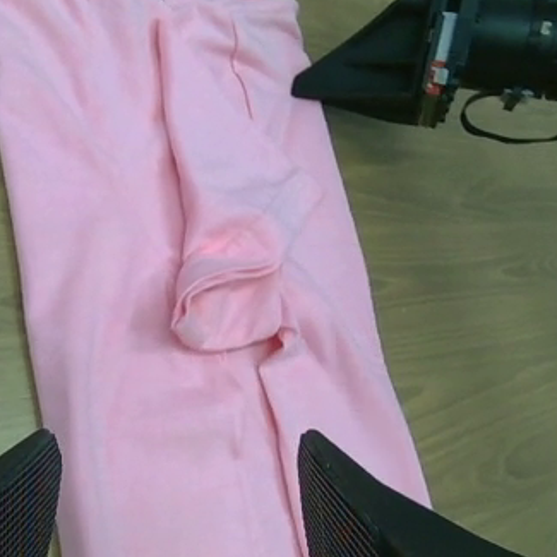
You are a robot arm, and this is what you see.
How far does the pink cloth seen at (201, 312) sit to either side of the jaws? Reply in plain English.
From here, 0.5 centimetres right.
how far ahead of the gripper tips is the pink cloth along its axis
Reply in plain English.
The pink cloth: 15.4 centimetres.
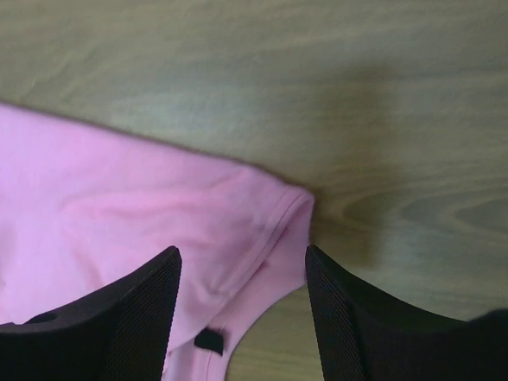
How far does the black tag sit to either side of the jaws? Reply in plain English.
From here, 2.2 centimetres left.
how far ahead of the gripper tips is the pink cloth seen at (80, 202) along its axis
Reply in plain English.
The pink cloth: 5.4 centimetres.
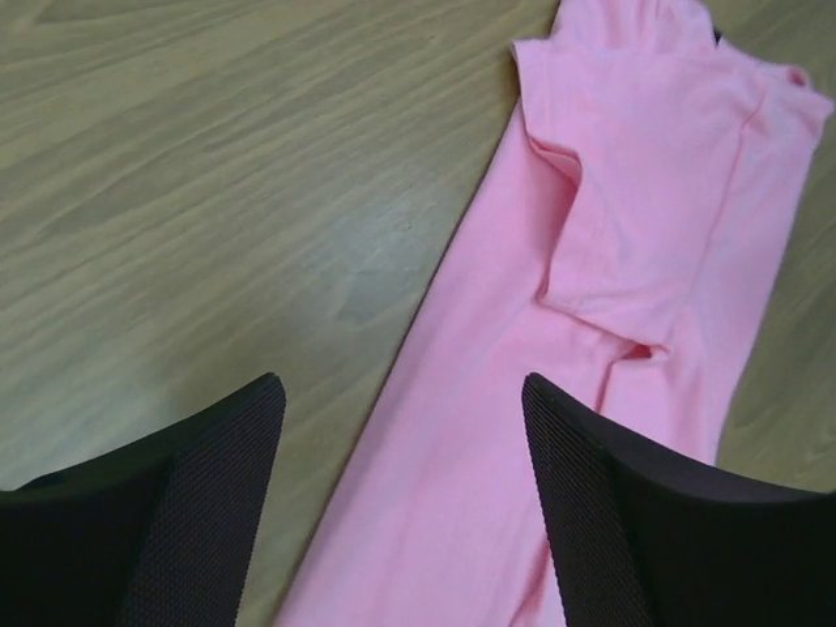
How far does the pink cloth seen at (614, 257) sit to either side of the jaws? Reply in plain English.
From here, 12.2 centimetres right.
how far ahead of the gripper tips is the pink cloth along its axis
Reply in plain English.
The pink cloth: 14.1 centimetres.
